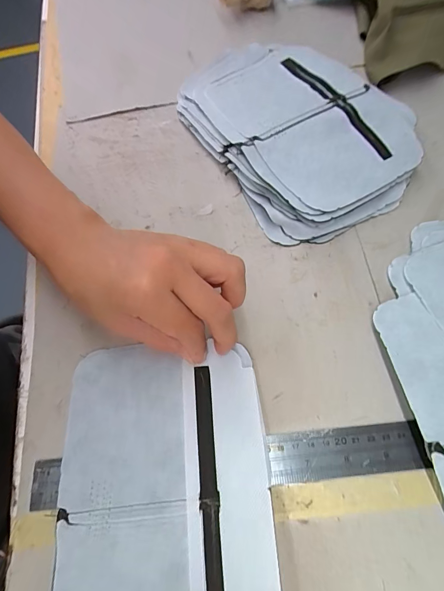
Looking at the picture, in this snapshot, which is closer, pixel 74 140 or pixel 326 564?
pixel 326 564

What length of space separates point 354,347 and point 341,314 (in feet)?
0.087

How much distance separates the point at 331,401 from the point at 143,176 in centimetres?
26.1

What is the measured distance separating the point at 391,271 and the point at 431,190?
0.323 feet

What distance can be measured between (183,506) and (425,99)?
0.464 m

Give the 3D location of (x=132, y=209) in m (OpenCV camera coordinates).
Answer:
(-0.084, -0.080, 0.307)

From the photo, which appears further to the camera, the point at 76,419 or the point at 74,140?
the point at 74,140

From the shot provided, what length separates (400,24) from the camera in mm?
348

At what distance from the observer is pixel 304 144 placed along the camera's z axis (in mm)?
294

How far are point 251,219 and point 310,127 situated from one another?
0.099 metres

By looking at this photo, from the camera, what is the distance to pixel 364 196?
28.0 centimetres

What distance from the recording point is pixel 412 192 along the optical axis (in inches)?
11.43

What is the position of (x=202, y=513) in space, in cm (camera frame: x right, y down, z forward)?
(-1.2, 13.6, 20.6)

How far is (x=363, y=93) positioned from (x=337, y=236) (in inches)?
5.86

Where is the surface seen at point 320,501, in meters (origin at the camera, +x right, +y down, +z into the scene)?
(0.061, 0.129, 0.206)

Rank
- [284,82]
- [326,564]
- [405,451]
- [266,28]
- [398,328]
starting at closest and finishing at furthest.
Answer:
[326,564] < [405,451] < [398,328] < [284,82] < [266,28]

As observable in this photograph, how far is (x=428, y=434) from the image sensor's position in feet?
0.674

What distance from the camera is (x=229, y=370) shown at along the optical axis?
241 millimetres

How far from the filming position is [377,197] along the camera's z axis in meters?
0.284

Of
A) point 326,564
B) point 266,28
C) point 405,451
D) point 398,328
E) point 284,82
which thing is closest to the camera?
point 326,564

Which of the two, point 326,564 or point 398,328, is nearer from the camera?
point 326,564

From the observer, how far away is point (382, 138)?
0.957ft

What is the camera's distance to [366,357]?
240 millimetres
